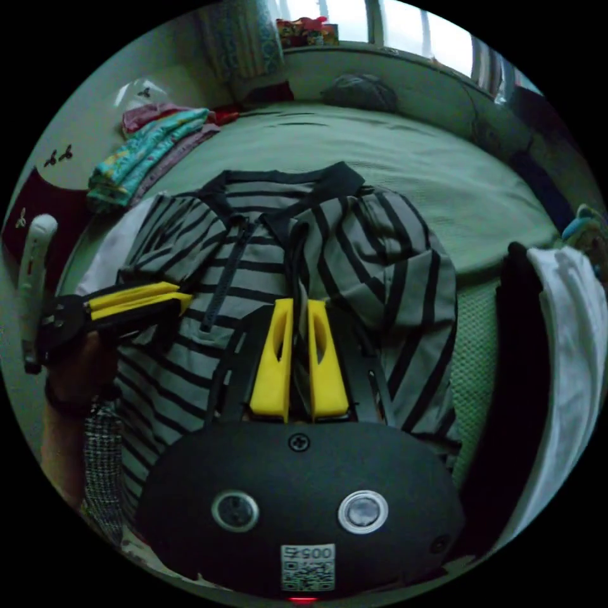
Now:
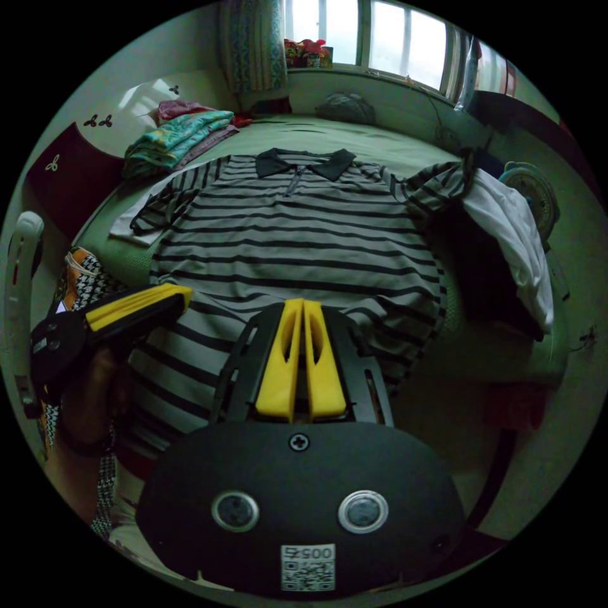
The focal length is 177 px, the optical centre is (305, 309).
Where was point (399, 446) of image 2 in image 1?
on the gripper
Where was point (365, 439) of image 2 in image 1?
on the gripper
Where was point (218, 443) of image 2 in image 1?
on the gripper
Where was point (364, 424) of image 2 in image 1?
on the gripper
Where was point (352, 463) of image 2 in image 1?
on the gripper
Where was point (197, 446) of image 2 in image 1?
on the gripper
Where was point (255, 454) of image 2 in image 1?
on the gripper
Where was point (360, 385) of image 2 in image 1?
on the gripper
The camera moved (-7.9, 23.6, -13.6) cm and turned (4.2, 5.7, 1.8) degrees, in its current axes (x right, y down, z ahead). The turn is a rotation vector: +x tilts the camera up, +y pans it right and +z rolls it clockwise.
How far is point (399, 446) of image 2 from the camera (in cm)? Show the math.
In image 1: it moves with the camera, so can't triangulate
Depth ≈ 4.1 cm
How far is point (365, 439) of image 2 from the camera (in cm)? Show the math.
In image 1: it moves with the camera, so can't triangulate
Depth ≈ 4.4 cm
